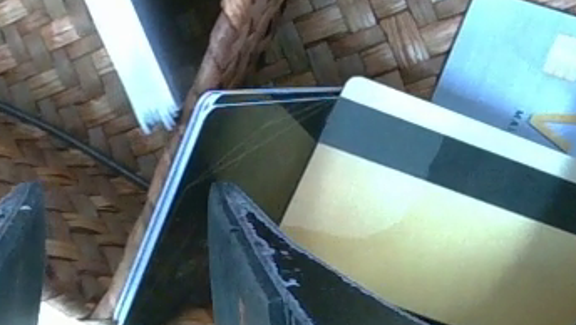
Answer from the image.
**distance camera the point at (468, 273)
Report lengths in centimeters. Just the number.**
22.1

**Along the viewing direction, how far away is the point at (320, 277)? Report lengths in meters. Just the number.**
0.100

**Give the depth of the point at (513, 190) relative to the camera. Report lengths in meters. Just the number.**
0.211

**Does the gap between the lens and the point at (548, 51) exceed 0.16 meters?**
Yes.

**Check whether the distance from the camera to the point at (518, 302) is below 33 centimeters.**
Yes.

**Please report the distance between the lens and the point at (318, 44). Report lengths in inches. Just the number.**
8.2

